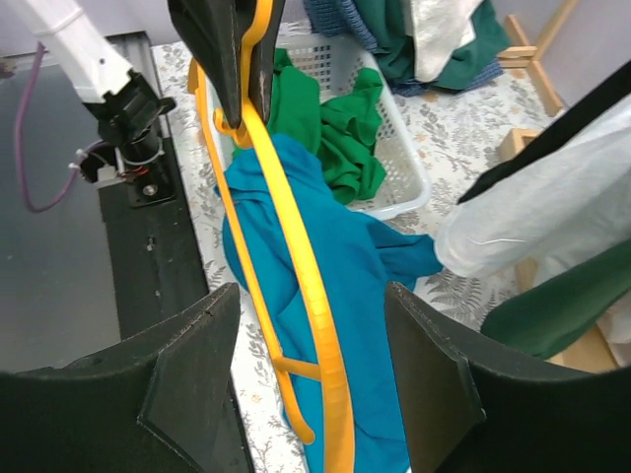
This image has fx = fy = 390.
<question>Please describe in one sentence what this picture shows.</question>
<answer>A robotic workspace is seen from above, with an orange hanger-like object held over a speckled surface on which cloths and a white basket are lying.</answer>
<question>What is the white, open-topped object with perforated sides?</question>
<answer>A plastic basket</answer>
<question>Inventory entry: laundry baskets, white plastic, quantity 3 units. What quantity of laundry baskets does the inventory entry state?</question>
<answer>The inventory entry states a quantity of 3 units.</answer>
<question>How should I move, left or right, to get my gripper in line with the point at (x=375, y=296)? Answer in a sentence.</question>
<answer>With the gripper as reference, the point at (x=375, y=296) sits to the right.</answer>
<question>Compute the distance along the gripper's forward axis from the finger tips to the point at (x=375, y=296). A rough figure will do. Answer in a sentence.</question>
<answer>Along where the gripper points, the separation between its tips and the point at (x=375, y=296) is 7 in.</answer>
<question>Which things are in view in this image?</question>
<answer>The view includes a robot arm, an orange hanger-like object, a white basket, several pieces of fabric, wooden pieces and dark gripper fingers.</answer>
